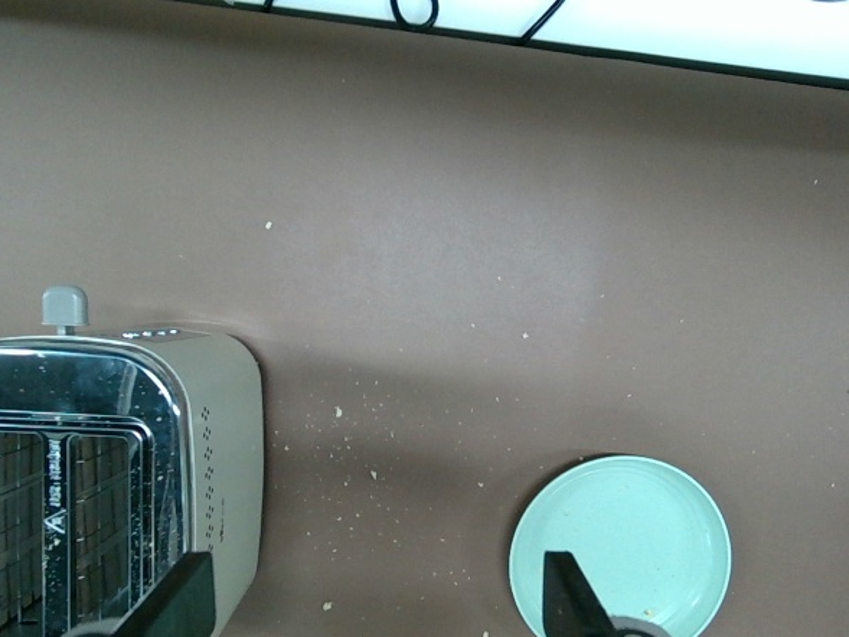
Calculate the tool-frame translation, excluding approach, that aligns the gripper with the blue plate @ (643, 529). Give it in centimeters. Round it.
22 cm to the right; 13 cm down
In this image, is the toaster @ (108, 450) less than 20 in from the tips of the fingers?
Yes
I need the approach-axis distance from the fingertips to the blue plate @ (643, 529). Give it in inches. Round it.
13 in
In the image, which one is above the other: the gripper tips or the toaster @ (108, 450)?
The toaster @ (108, 450)
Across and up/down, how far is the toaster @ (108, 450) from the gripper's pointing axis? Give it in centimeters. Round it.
19 cm to the left; 2 cm down
